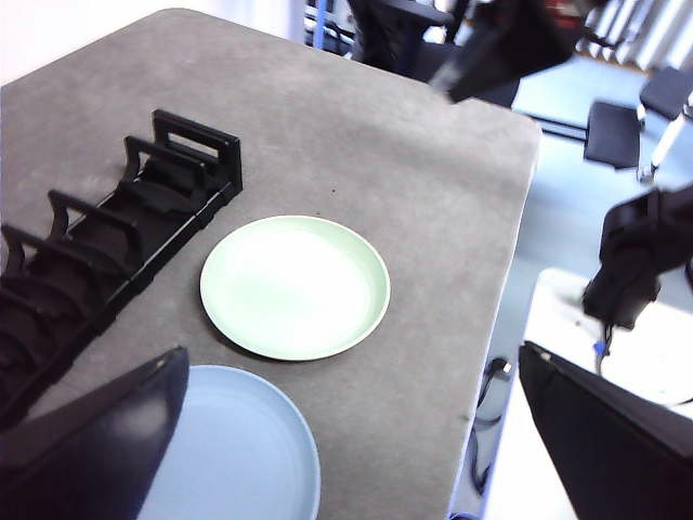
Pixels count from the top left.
In reality, the plate at (295,287) is 8 inches wide.
The plate at (295,287) lies at roughly 21 inches from the camera.
